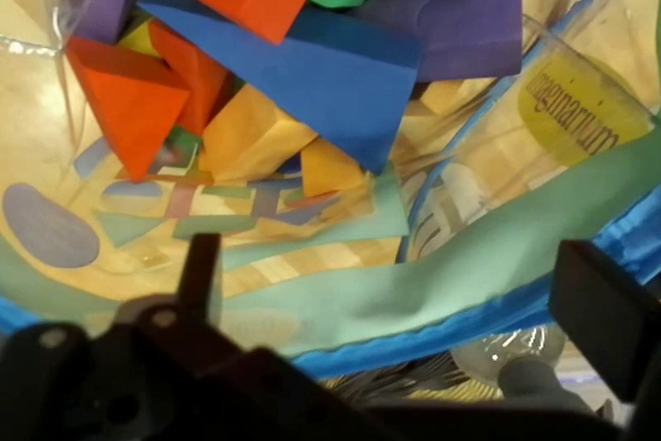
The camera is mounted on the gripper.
Q: Tell me the distance between the object @ (311, 85) and the orange block @ (249, 135).
A: Just about 5.8 cm.
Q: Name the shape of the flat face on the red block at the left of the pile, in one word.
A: Triangle
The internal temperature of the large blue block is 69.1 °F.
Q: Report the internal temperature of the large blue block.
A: 69.1 °F
Q: i need the depth for the object @ (311, 85)
A: About 31.1 cm from the camera.
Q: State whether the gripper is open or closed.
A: It is open.
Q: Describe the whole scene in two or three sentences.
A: Colorful blocks in red, orange, yellow, blue and purple are piled in a clear plastic package with printed artwork and blue trim along its edge. Dark gripper fingers reach in from the bottom of the view. Below the package, some blurry items are partly visible, including a bundle of thin dark and yellowish strands.
Q: How wide should I open the fingers to get around the orange block @ (249, 135)?
A: Approximately 4.9 cm.
